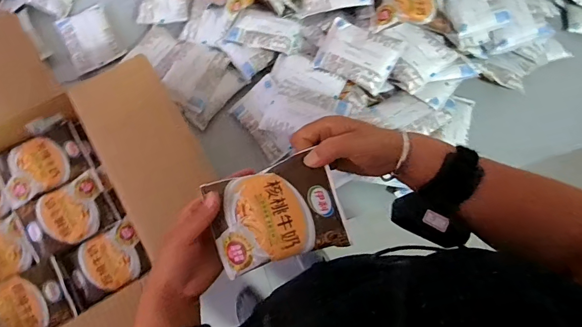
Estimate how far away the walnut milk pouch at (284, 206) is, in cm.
38.0
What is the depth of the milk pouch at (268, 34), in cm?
73.2
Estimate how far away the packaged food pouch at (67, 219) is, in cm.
60.3
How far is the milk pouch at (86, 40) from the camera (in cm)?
74.3
